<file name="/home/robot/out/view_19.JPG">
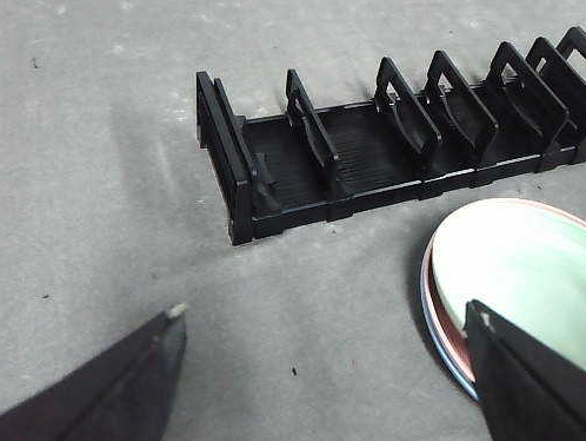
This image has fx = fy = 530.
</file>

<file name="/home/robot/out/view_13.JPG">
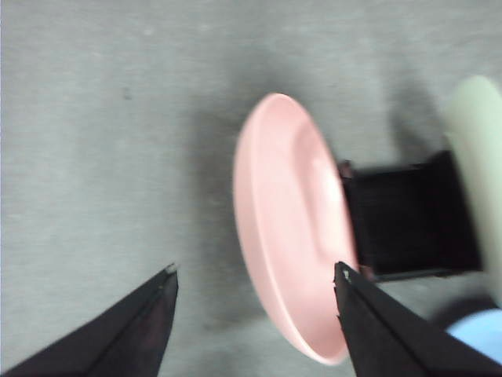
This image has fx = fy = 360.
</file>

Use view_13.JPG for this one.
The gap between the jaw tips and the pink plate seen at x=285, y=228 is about 0.182 metres.
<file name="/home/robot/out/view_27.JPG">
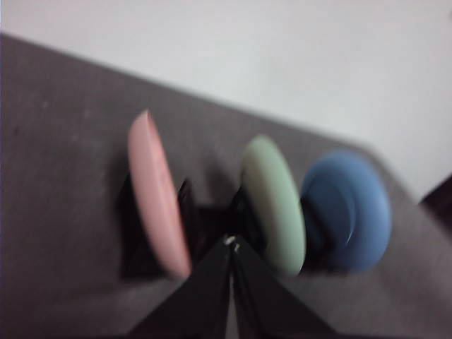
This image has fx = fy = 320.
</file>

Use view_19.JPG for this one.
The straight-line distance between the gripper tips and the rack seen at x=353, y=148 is 0.382 metres.
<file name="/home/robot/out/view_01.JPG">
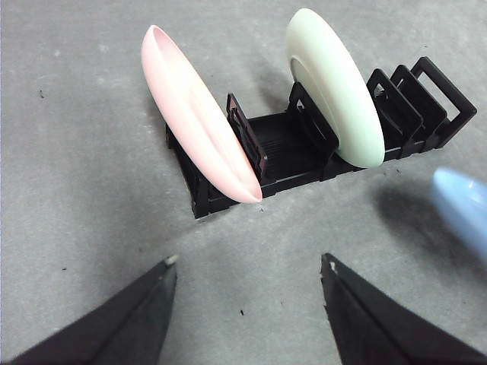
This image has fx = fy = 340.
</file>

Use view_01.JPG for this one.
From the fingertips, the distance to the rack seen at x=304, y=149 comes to 0.361 metres.
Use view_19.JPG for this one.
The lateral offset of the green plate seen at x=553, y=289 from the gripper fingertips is 0.189 metres right.
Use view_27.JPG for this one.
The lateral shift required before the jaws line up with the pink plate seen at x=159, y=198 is 0.065 metres left.
